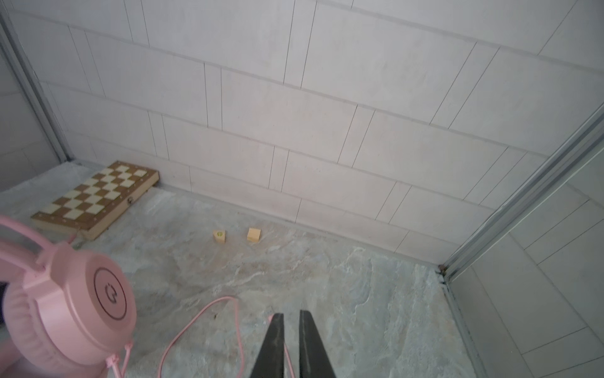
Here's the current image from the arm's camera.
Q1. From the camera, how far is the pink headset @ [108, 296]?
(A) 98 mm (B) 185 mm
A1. B

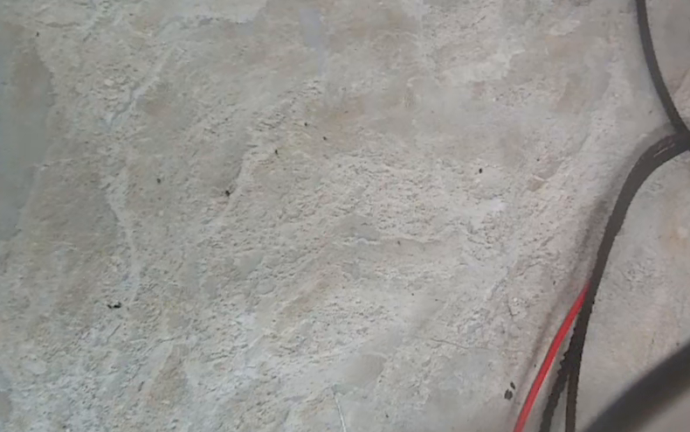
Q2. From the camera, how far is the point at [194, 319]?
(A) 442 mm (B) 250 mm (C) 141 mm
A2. B

